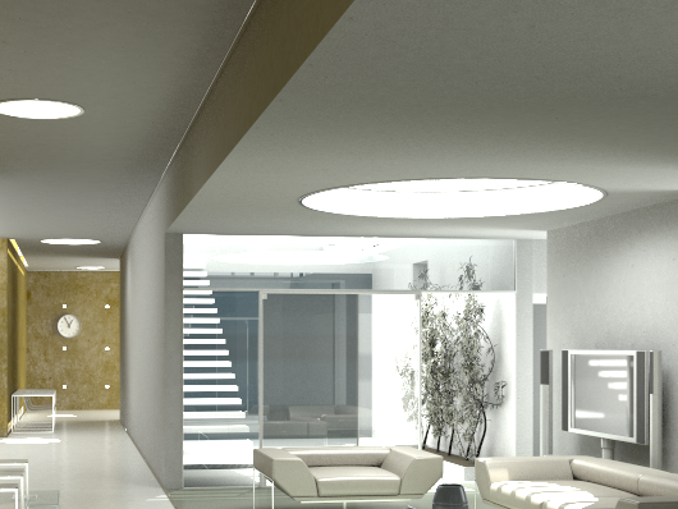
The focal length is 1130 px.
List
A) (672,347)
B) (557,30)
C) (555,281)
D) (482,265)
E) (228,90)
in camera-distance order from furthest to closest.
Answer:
1. (482,265)
2. (555,281)
3. (672,347)
4. (228,90)
5. (557,30)

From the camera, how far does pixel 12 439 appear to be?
1781cm

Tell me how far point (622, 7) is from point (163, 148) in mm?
6686

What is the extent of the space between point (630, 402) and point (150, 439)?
21.2 ft

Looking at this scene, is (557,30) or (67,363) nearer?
(557,30)

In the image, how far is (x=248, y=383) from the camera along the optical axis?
12017 millimetres

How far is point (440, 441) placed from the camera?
15.2m

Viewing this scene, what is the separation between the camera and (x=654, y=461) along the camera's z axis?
906cm

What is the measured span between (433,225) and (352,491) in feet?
10.4

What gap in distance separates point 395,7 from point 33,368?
23350 mm

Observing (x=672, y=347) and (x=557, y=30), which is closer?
(x=557, y=30)

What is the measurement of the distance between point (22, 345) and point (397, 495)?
16243mm

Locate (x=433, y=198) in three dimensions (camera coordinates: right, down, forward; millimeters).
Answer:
(860, -506, 10656)

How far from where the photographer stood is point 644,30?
4483 mm

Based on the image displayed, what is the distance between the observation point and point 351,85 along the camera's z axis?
17.4 feet

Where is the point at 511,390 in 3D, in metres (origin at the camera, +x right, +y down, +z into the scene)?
(1.92, 1.53, 12.84)

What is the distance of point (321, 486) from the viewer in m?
9.31

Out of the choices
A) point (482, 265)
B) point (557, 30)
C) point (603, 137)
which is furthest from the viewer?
point (482, 265)

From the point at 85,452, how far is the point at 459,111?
36.8 feet

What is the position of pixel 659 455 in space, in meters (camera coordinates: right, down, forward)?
(2.52, 1.59, 9.06)

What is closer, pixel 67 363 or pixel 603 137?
pixel 603 137

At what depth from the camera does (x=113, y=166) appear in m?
11.3

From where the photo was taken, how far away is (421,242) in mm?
12585
